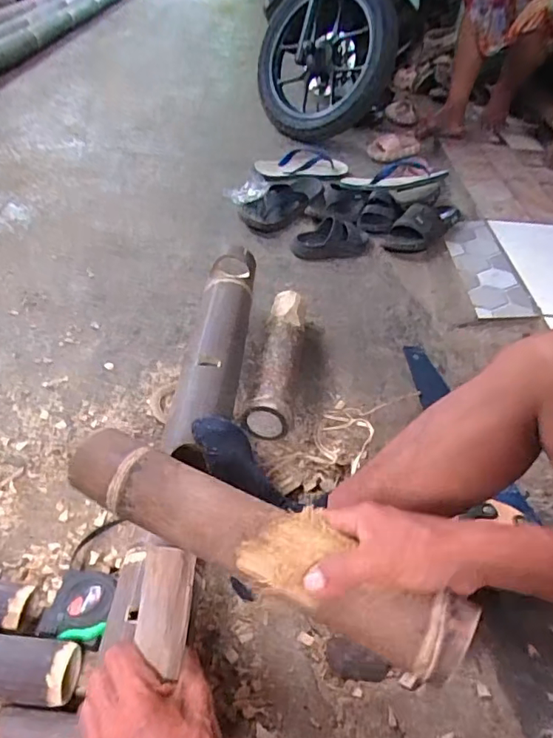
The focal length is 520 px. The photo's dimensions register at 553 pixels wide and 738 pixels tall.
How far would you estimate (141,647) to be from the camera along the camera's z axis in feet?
1.330

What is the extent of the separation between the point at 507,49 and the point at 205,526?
1.580 meters

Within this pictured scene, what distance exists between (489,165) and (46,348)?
1.334 meters

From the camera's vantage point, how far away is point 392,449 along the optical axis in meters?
0.548

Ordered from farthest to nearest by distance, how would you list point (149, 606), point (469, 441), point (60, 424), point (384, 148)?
point (384, 148), point (60, 424), point (469, 441), point (149, 606)

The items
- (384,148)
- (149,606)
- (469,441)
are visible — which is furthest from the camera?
(384,148)

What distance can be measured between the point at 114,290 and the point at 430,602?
2.976 feet

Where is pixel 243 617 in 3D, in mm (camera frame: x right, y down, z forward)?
(-39, 292, 610)

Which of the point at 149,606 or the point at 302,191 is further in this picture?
the point at 302,191

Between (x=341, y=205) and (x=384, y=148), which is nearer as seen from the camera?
(x=341, y=205)

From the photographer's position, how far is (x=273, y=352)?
86.6 centimetres

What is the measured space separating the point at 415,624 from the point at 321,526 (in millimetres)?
100

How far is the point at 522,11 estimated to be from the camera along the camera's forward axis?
1.303m

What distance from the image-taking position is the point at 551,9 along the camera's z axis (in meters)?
1.283

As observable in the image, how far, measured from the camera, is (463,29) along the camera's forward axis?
1.403 meters

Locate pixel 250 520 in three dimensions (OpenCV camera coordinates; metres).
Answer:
(-0.021, 0.121, 0.416)

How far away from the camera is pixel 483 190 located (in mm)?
1396

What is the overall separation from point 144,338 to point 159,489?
1.895 ft

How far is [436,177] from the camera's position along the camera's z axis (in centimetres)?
126.5

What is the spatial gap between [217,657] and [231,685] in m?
0.032

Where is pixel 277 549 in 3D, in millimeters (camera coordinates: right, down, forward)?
(1, 140, 402)

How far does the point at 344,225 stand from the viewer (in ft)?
4.036
